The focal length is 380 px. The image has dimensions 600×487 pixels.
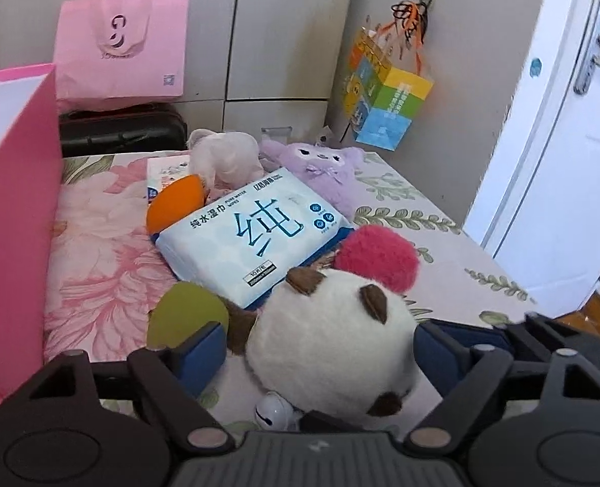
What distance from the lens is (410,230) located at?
34.0cm

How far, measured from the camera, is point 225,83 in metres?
0.969

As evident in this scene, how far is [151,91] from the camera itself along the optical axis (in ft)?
2.435

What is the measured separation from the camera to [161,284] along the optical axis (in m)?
0.236

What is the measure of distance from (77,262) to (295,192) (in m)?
0.167

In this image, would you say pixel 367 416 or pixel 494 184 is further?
pixel 494 184

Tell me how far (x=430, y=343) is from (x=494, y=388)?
52mm

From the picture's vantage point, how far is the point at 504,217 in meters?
0.731

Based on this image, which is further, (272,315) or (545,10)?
(545,10)

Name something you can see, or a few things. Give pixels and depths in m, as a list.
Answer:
- white plush toy (333, 338): 0.151 m
- wipes pack (251, 235): 0.245 m
- floral-sheeted bed (109, 250): 0.249 m

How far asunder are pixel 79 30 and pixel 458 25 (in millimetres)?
815

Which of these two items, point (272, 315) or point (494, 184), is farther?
point (494, 184)

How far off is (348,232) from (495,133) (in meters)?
0.502

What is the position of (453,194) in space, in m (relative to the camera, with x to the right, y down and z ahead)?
(0.315, -0.101, 0.730)

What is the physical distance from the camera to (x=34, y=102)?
192 millimetres

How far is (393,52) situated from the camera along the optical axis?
28.94 inches

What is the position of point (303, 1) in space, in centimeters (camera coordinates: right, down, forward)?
(0.3, -67.3, 90.1)

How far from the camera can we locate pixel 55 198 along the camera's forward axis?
10.63 inches
